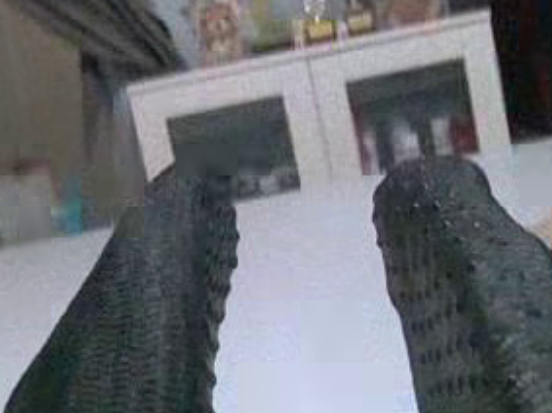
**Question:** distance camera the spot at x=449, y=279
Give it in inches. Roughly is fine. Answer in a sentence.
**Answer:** The estimated depth of the spot at x=449, y=279 from the camera is 3 inches.

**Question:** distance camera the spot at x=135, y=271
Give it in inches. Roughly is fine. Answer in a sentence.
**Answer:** The estimated depth of the spot at x=135, y=271 from the camera is 3 inches.

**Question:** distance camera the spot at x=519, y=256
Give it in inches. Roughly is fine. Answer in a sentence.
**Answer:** The estimated depth of the spot at x=519, y=256 from the camera is 3 inches.

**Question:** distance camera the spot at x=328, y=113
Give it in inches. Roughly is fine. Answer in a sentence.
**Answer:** The estimated depth of the spot at x=328, y=113 from the camera is 57 inches.

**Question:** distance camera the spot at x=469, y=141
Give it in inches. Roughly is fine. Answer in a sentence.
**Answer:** The estimated depth of the spot at x=469, y=141 from the camera is 59 inches.

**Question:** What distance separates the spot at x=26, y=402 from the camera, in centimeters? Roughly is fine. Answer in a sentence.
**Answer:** The z-distance from the camera to the spot at x=26, y=402 is 6 centimeters.

